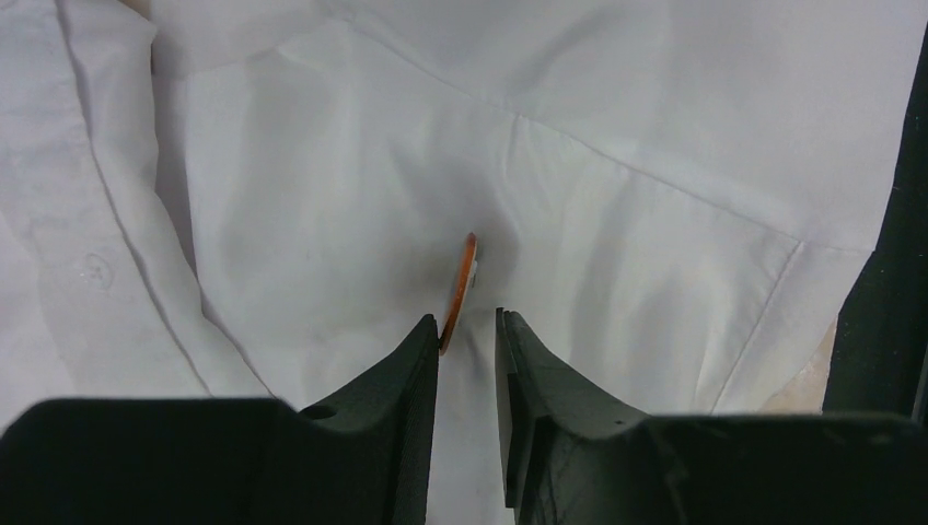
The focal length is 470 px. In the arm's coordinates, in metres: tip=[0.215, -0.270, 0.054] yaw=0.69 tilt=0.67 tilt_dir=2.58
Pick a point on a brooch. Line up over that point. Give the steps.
Brooch: pixel (460, 289)
Where the gripper would land: (492, 294)
Gap right in the image ≈ -0.010 m
Gap up in the image ≈ 0.003 m
Image right, in the arm's axes = (cos(yaw), sin(yaw)) = (cos(0.69), sin(0.69)) = (0.771, 0.637)
Image up, in the arm's axes = (-sin(yaw), cos(yaw)) = (-0.637, 0.771)
Move = gap right × image right + gap up × image up = -0.010 × (0.771, 0.637) + 0.003 × (-0.637, 0.771) = (-0.010, -0.004) m
Goal = tip + move = (0.215, -0.270) + (-0.010, -0.004) = (0.205, -0.274) m
Distance to move = √((-0.010)² + (-0.004)²) = 0.011 m
Lined up before moving (within 0.02 m)? 0.011 < 0.02, so yes
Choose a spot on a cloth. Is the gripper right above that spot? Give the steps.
Cloth: pixel (657, 164)
Where the gripper would land: (492, 294)
Gap right in the image ≈ 0.056 m
Gap up in the image ≈ 0.049 m
Image right, in the arm's axes = (cos(yaw), sin(yaw)) = (cos(0.69), sin(0.69)) = (0.771, 0.637)
Image up, in the arm's axes = (-sin(yaw), cos(yaw)) = (-0.637, 0.771)
Move = gap right × image right + gap up × image up = 0.056 × (0.771, 0.637) + 0.049 × (-0.637, 0.771) = (0.012, 0.073) m
Goal = tip + move = (0.215, -0.270) + (0.012, 0.073) = (0.227, -0.197) m
Distance to move = √(0.012² + 0.073²) = 0.074 m
Lined up (within 0.02 m)? 0.074 ≥ 0.02, so no
